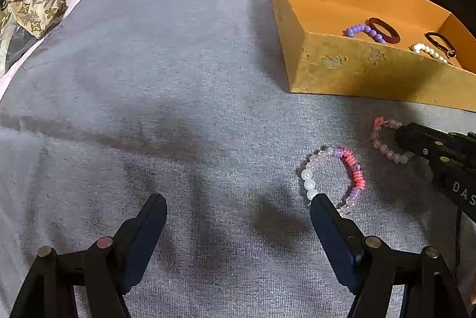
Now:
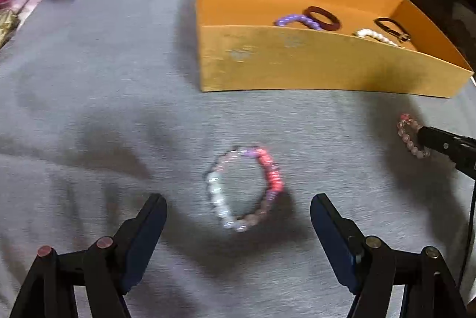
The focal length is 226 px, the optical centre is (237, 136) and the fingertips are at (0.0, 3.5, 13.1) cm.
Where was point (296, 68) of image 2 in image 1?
[374, 79]
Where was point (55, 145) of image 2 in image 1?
[127, 133]
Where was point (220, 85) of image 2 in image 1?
[306, 88]
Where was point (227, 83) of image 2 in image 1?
[313, 87]
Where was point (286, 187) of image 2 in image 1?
[366, 186]
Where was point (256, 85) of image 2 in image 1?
[337, 90]
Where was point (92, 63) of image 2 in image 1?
[160, 54]
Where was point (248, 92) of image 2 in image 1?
[329, 96]
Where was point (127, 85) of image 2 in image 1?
[205, 79]
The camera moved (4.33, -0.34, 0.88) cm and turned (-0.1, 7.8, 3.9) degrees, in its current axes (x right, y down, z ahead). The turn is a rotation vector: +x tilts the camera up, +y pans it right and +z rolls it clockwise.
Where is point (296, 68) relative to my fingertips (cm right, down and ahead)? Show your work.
Match in image 1: (374, 79)
Lens distortion: too large to triangulate
Depth ≈ 16.7 cm
Right of the camera ≈ 4.6 cm
Down from the camera ≈ -5.3 cm
From the fingertips = (right, down, depth) - fingertips = (4.6, -5.3, 16.7) - (0.0, 3.5, 13.1) = (4.6, -8.8, 3.6) cm
Is that point where the fingertips would close? no
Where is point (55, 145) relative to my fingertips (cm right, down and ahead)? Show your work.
Match in image 1: (127, 133)
Lens distortion: too large to triangulate
Depth ≈ 14.7 cm
Right of the camera ≈ -15.5 cm
Down from the camera ≈ 0.7 cm
From the fingertips = (right, down, depth) - fingertips = (-15.5, 0.7, 14.7) - (0.0, 3.5, 13.1) = (-15.5, -2.8, 1.6) cm
Is that point where the fingertips would close? no
